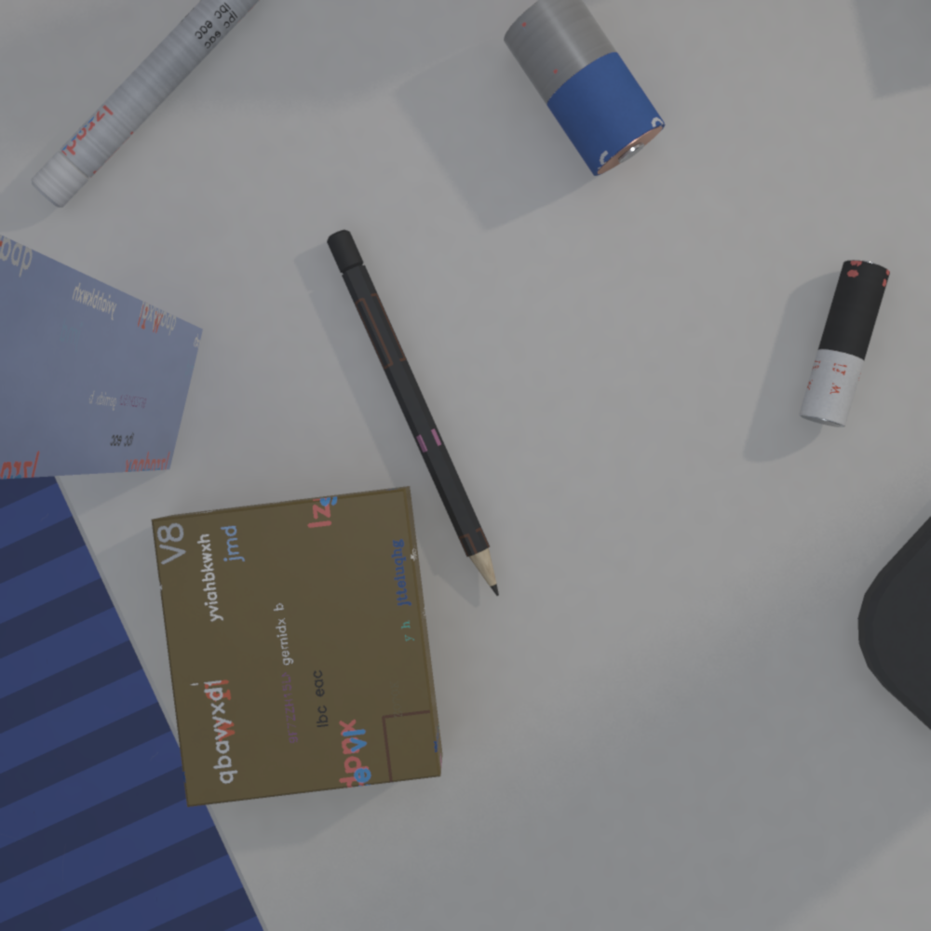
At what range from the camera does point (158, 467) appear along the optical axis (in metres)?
0.353

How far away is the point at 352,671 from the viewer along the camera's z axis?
341 mm

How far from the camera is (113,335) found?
28.2 cm

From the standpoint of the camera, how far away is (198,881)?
101.0 centimetres

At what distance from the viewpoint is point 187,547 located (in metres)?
0.341

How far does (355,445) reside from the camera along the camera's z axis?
1.206 feet

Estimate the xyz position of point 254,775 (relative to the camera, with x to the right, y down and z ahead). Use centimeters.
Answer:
(-6.2, 9.1, 34.2)

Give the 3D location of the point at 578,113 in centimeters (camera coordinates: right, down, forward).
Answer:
(3.4, -10.4, 34.4)

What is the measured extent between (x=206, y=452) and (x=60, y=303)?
5.02 inches

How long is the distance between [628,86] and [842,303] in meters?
0.093

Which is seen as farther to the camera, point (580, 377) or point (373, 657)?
point (580, 377)

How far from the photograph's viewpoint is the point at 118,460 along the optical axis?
0.311 metres

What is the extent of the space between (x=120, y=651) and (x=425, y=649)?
2.406 feet

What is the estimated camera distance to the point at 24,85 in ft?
1.203

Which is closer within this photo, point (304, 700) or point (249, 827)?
point (304, 700)

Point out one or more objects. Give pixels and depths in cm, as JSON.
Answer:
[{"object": "pencil", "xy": [412, 403], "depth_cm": 36.0}, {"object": "box", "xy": [298, 646], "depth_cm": 34.1}]

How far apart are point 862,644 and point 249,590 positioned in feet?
0.623

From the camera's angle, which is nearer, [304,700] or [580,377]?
[304,700]
